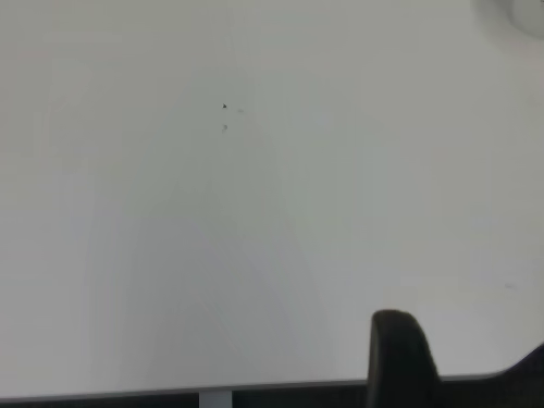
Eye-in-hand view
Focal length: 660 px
the point at [497, 128] depth estimate ... 0.546m
the point at [261, 175] depth estimate ... 0.537m
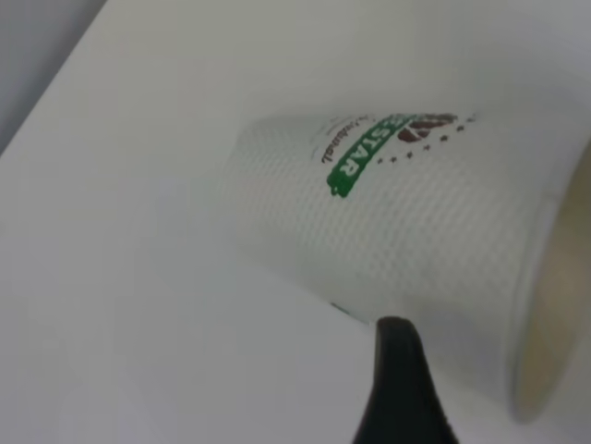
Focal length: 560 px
the point at [49, 257] depth estimate ... 0.371m
the point at [138, 354] depth estimate ... 0.332m
